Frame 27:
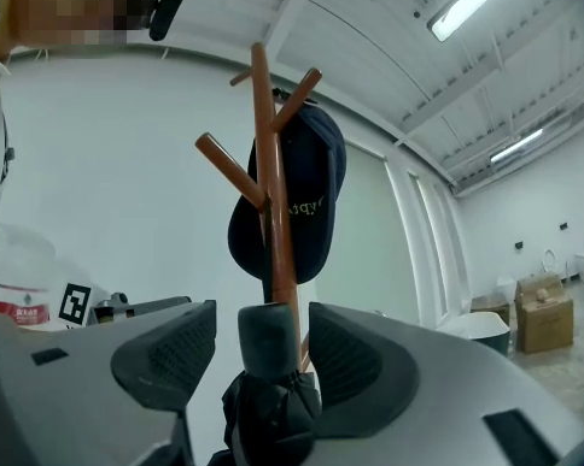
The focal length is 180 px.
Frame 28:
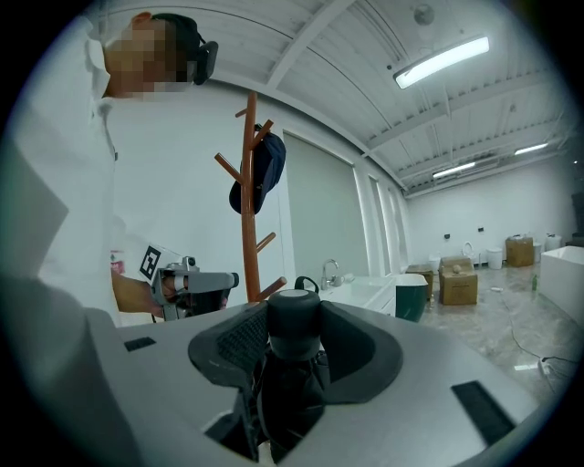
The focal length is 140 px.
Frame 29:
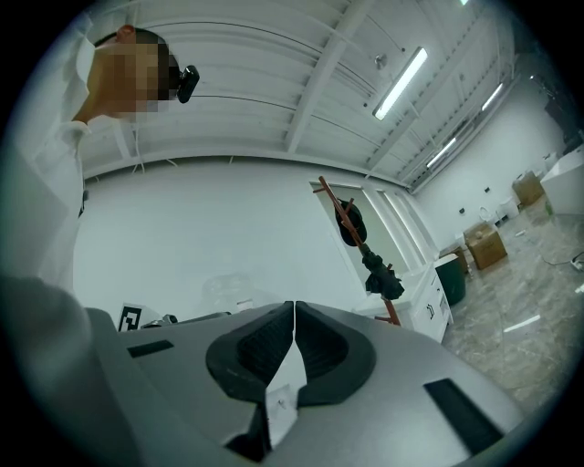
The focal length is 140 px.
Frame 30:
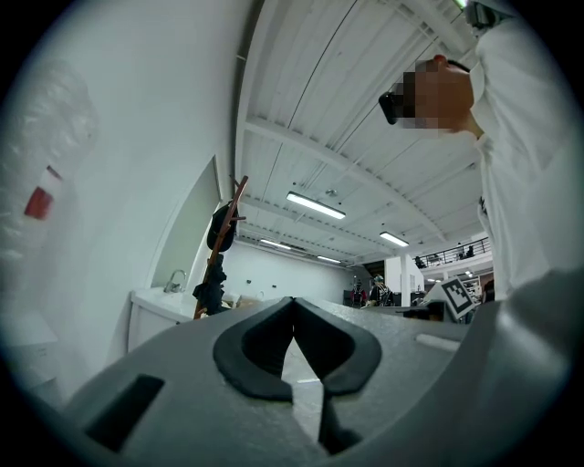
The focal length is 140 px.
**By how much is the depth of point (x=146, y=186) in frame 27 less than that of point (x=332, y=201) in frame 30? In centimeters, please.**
222.7 centimetres

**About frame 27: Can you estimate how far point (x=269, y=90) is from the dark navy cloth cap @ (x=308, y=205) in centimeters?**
roughly 20.4 centimetres

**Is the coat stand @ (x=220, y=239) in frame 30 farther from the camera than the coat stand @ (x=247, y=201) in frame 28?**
yes

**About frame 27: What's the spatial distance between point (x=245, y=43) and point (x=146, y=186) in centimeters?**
roughly 135.1 centimetres

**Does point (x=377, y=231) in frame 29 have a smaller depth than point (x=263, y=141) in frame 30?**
no

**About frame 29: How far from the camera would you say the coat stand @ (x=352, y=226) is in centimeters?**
roughly 70.7 centimetres

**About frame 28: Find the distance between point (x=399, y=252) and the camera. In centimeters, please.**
roughly 277.4 centimetres

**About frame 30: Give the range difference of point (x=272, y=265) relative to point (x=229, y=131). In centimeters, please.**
roughly 396.7 centimetres

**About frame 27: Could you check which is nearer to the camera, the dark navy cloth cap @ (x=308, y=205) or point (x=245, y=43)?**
the dark navy cloth cap @ (x=308, y=205)

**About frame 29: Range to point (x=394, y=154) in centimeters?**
roughly 253.5 centimetres

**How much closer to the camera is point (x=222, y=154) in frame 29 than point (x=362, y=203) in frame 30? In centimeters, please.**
132.4 centimetres

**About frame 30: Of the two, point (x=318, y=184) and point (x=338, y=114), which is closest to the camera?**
point (x=338, y=114)

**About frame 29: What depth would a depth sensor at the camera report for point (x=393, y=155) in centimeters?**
roughly 256.0 centimetres

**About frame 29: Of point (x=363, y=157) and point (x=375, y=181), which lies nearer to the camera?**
point (x=363, y=157)

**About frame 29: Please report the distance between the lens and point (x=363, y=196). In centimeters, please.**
roughly 264.4 centimetres

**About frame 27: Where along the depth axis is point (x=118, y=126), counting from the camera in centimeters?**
roughly 53.9 centimetres

